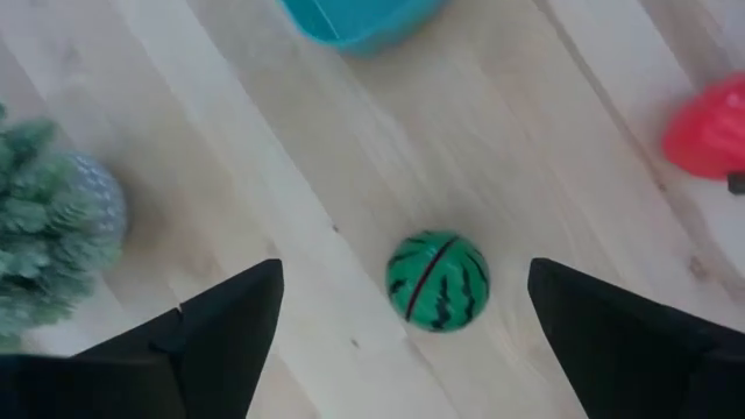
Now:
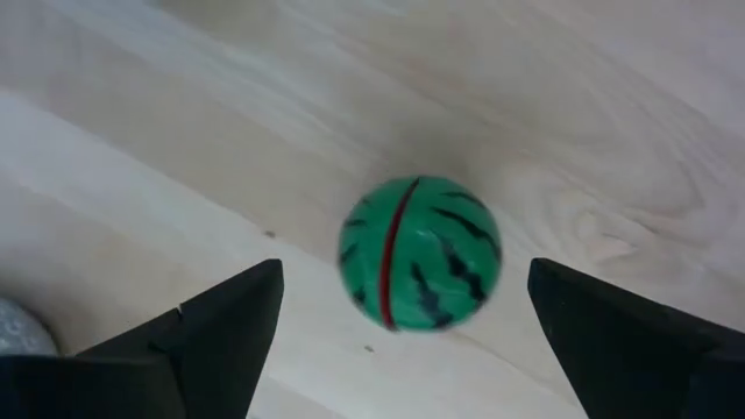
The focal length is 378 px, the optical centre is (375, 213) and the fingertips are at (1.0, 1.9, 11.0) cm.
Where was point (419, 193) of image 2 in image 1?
[459, 243]
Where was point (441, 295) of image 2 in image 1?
[451, 301]
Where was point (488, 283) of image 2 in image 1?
[476, 309]
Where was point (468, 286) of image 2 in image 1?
[467, 304]
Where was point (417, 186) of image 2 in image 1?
[458, 239]
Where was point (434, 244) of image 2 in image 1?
[457, 274]
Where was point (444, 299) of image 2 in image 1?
[451, 305]
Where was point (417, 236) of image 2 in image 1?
[447, 267]
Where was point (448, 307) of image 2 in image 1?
[451, 311]
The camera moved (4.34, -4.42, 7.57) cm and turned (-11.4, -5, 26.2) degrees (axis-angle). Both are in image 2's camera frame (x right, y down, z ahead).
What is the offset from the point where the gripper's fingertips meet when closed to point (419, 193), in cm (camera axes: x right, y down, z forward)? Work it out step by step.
Match in image 1: (459, 243)
Lens distortion: small
Without the rotation = (459, 243) rotated by (11.4, 5, -26.2) degrees = (482, 120)
Disparity in y = 120 - 193 = -73 px
Pixels from centre = 120 - 213 = -93 px
Depth = (focal length * move down - pixels from centre * move ahead) / disparity = (378 * (-4.42) - (-93) * 7.57) / (-73) = (-1670.76 - (-704.01)) / (-73) = -966.75 / (-73) = 13.2 cm
Right of the camera = (x - centre x) * depth / focal length = (419 - 375) * 13.2 / 378 = 1.5 cm
Down from the camera = (y - centre y) * depth / focal length = (193 - 213) * 13.2 / 378 = -0.7 cm
From the fingertips = (right, down, depth) - fingertips = (1.5, -0.7, 13.2) - (1.0, 1.9, 11.0) = (0.5, -2.6, 2.2) cm
Is that point where the fingertips would close? no
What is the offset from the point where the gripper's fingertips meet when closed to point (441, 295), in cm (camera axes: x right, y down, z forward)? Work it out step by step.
Match in image 1: (451, 301)
Lens distortion: small
Without the rotation = (451, 301) rotated by (11.4, 5, -26.2) degrees = (498, 178)
Disparity in y = 178 - 295 = -117 px
Pixels from centre = 178 - 213 = -35 px
Depth = (focal length * move down - pixels from centre * move ahead) / disparity = (378 * (-4.42) - (-35) * 7.57) / (-117) = (-1670.76 - (-264.95)) / (-117) = -1405.81 / (-117) = 12.0 cm
Right of the camera = (x - centre x) * depth / focal length = (441 - 375) * 12.0 / 378 = 2.1 cm
Down from the camera = (y - centre y) * depth / focal length = (295 - 213) * 12.0 / 378 = 2.6 cm
From the fingertips = (right, down, depth) - fingertips = (2.1, 2.6, 12.0) - (1.0, 1.9, 11.0) = (1.1, 0.7, 1.0) cm
Is that point where the fingertips would close? maybe
